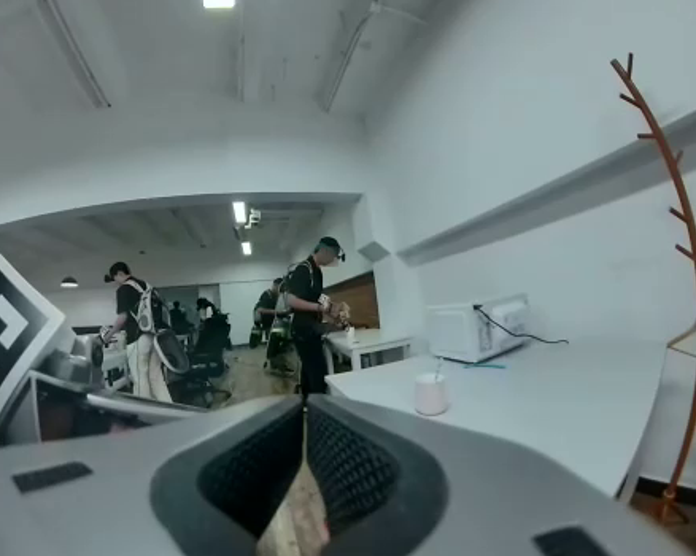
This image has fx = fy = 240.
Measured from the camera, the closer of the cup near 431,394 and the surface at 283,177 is the cup near 431,394.
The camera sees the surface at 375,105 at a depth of 7 ft.
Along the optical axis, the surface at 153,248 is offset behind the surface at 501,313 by 12 ft.
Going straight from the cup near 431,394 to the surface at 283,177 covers 7 ft.
